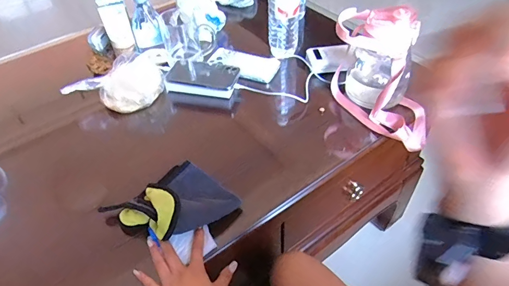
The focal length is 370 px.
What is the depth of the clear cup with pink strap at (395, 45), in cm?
68.8
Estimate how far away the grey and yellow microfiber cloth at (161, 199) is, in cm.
57.4
